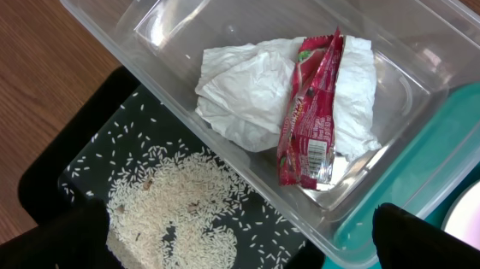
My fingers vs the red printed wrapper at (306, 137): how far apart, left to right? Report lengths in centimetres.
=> 5.6 centimetres right
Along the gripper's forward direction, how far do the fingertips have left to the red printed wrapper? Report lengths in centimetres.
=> 13.7 centimetres
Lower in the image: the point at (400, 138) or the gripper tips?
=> the gripper tips
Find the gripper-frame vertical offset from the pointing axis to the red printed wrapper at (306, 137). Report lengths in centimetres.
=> 5.0 centimetres down
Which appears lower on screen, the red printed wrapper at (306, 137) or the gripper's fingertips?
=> the gripper's fingertips
